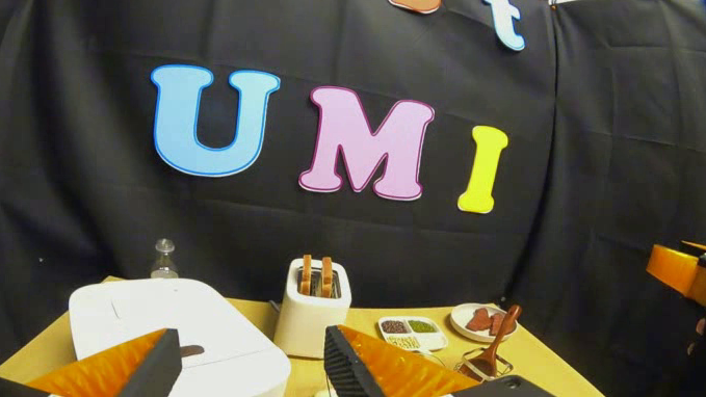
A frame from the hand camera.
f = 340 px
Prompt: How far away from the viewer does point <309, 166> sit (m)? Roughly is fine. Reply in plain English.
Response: From the lens, point <309, 166> is about 0.82 m away.

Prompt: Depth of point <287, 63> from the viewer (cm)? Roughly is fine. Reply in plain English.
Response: The z-distance from the camera to point <287, 63> is 77 cm.

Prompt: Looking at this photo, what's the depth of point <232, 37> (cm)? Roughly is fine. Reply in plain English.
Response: Seen from the camera, point <232, 37> lies at a depth of 71 cm.

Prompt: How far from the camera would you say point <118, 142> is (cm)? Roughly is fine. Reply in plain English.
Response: The camera is separated from point <118, 142> by 66 cm.

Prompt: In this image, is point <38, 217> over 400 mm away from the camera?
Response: yep

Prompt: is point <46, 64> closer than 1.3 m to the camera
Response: yep

